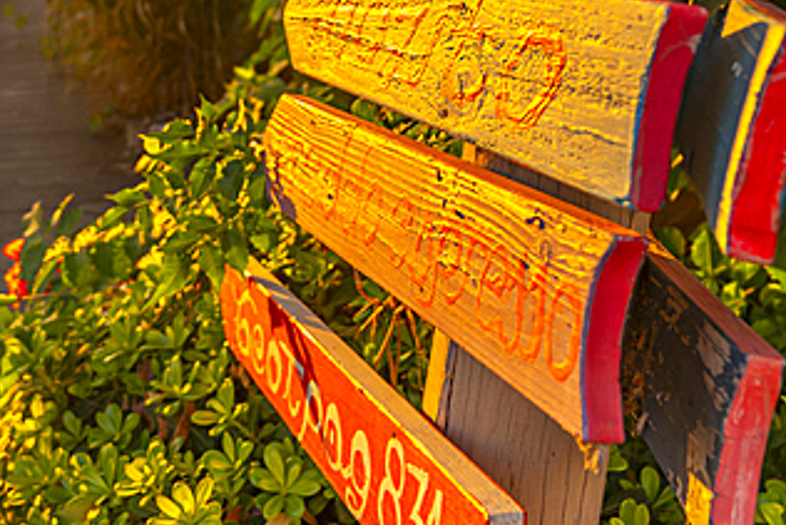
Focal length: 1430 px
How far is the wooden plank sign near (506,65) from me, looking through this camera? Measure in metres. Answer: About 1.56 m.
